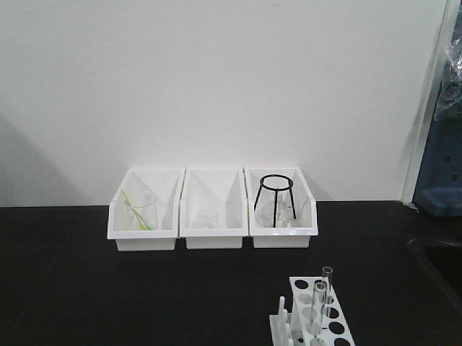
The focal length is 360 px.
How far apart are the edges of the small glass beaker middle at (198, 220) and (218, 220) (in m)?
0.052
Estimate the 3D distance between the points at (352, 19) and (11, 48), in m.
0.805
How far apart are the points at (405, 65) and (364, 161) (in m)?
0.269
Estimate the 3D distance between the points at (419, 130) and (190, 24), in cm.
65.0
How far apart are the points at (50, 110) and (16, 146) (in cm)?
14.4
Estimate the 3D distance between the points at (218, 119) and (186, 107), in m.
0.087
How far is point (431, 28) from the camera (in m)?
0.841
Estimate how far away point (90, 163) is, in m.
0.967
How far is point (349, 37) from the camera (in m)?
0.853
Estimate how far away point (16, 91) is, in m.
0.874
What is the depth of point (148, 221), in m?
0.922
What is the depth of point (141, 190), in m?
0.981
